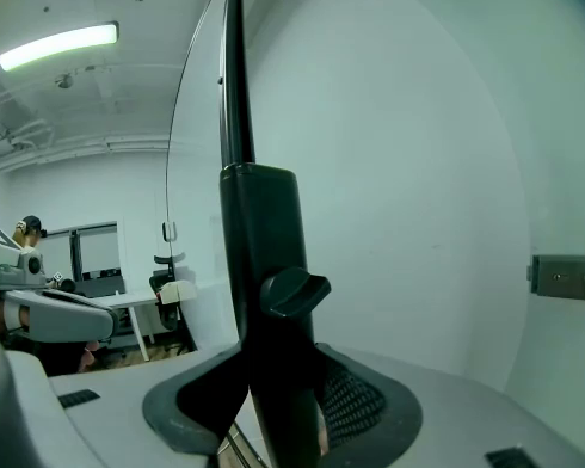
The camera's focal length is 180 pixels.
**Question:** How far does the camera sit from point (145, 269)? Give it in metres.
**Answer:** 1.987 m

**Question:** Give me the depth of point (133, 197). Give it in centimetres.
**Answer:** 201.5 cm

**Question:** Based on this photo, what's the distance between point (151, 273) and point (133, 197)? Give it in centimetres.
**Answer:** 112.9 cm

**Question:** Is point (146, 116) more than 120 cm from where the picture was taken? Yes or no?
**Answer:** yes

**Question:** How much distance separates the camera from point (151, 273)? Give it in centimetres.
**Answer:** 201.8 cm

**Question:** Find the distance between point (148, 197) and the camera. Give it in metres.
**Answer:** 2.129 m

